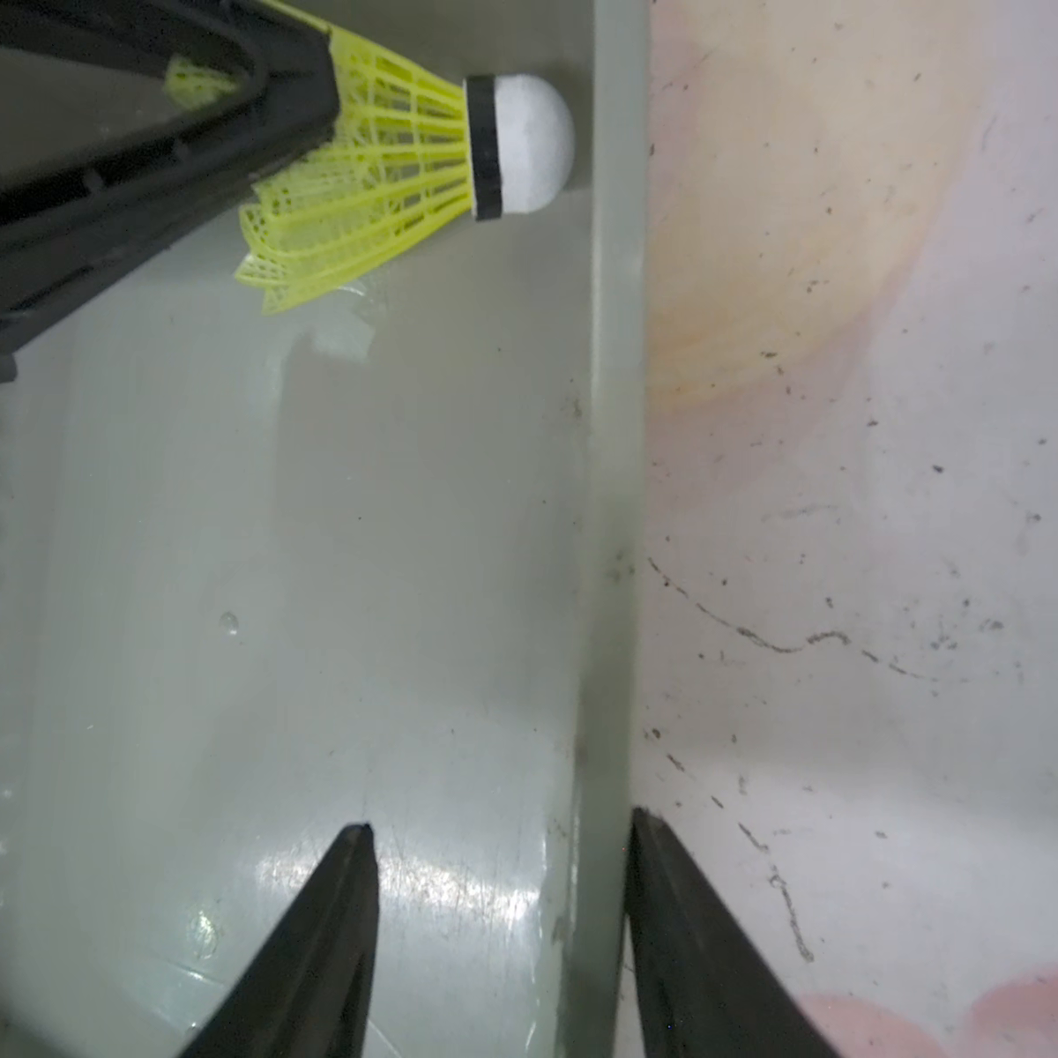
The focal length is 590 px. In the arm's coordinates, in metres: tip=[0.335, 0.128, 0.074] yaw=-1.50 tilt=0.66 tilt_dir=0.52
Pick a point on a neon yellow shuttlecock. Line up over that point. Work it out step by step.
Neon yellow shuttlecock: at (435, 152)
Spot straight below the gripper: (570, 763)
Offset right in the image ≈ -0.022 m
Offset up in the image ≈ 0.130 m
Image right, in the arm's axes = (cos(yaw), sin(yaw)) = (cos(-1.50), sin(-1.50)) = (0.071, -0.997)
Image up, in the arm's axes = (-sin(yaw), cos(yaw)) = (0.997, 0.071)
Move = offset right · image right + offset up · image up = -0.022 · (0.071, -0.997) + 0.130 · (0.997, 0.071) = (0.128, 0.031) m
Goal = tip + move = (0.335, 0.128) + (0.128, 0.031) = (0.463, 0.159) m
Length of the move = √(0.128² + 0.031²) = 0.132 m
Lined up already (within 0.02 m)? 0.132 ≥ 0.02, so no
